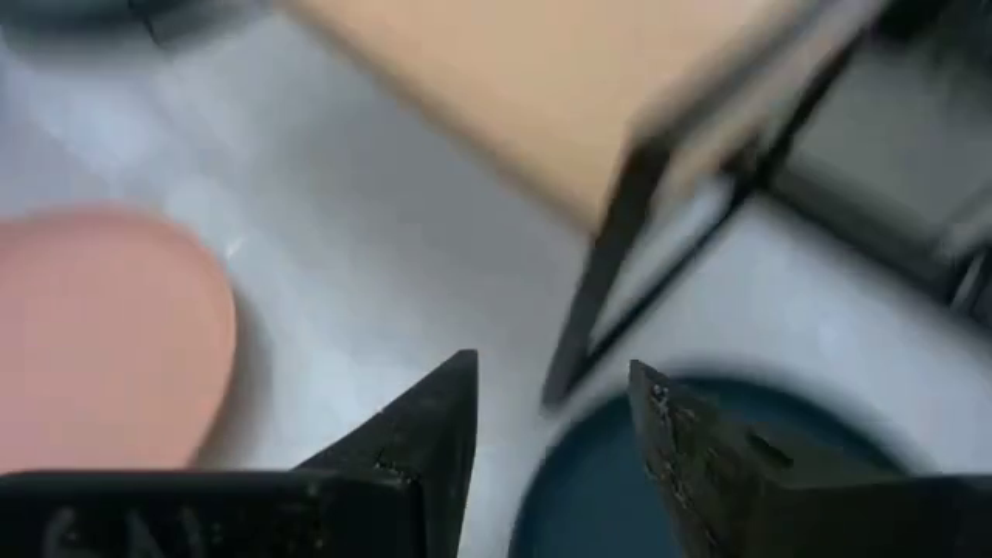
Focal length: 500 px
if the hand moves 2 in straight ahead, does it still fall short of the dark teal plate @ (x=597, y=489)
yes
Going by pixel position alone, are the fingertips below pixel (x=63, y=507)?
No.
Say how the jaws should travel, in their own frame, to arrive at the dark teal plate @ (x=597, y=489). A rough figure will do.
It's 3 cm right, 11 cm down and 8 cm forward in the gripper's frame.
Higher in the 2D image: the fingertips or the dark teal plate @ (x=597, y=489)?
In the 2D image, the fingertips appear higher than the dark teal plate @ (x=597, y=489).
